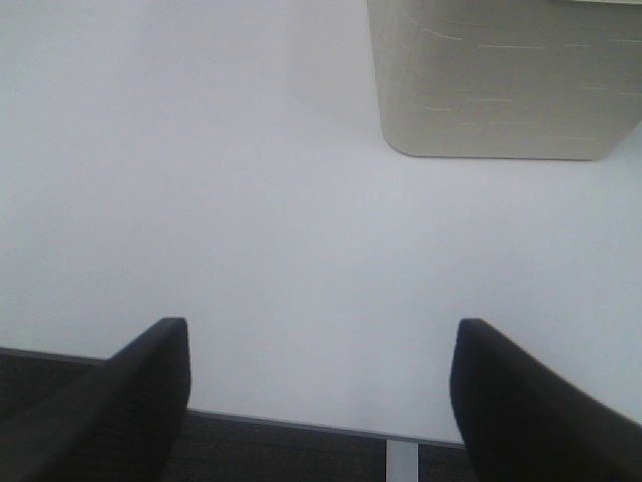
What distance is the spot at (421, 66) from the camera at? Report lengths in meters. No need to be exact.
Close to 0.36 m.
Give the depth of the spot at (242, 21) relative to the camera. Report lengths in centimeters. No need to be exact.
The depth is 58 cm.
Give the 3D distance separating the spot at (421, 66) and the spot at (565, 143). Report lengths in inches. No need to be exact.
I'd say 7 in.
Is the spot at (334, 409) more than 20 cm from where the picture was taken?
yes
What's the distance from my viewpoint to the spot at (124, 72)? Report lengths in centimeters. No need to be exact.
Its depth is about 51 cm.
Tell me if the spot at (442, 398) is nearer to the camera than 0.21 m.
no
